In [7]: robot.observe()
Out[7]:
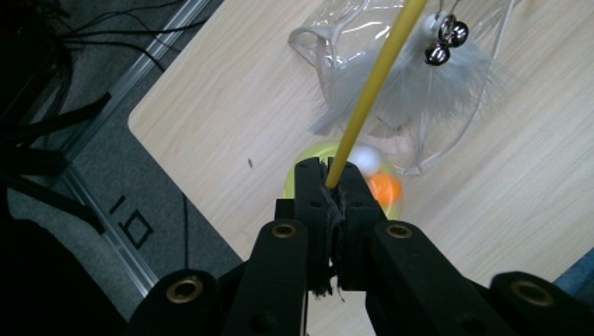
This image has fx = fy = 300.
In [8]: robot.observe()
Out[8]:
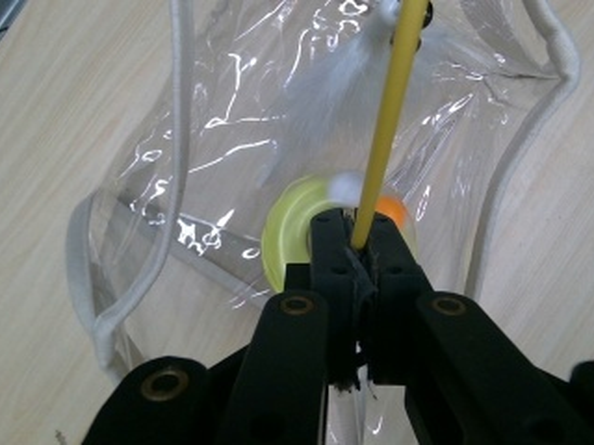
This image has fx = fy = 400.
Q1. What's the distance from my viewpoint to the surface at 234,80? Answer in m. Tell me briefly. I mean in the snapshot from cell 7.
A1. The surface at 234,80 is at a depth of 0.470 m.

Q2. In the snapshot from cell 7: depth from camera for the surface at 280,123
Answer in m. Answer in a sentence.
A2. The distance from the camera to the surface at 280,123 is 0.450 m.

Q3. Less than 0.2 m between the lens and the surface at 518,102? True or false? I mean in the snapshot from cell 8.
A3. false

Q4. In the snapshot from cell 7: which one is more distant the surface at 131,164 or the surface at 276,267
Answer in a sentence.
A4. Measured from the camera, the farther of the surface at 131,164 and the surface at 276,267 is the surface at 131,164.

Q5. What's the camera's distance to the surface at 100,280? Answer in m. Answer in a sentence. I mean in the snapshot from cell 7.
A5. The surface at 100,280 lies at roughly 1.234 m from the camera.

